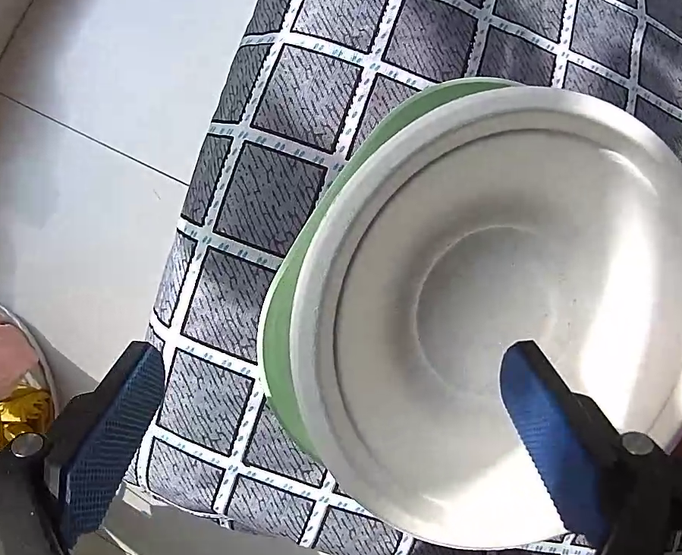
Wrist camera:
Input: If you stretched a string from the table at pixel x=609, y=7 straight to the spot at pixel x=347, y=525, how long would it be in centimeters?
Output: Just about 26.6 cm.
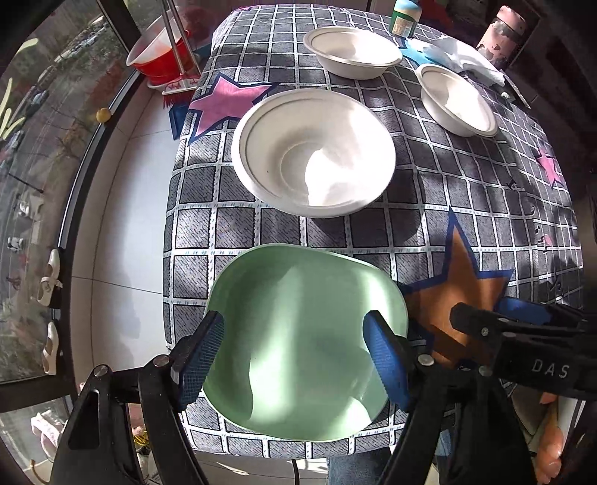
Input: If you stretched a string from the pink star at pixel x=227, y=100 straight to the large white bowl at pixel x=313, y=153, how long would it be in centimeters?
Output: Just about 13.4 cm.
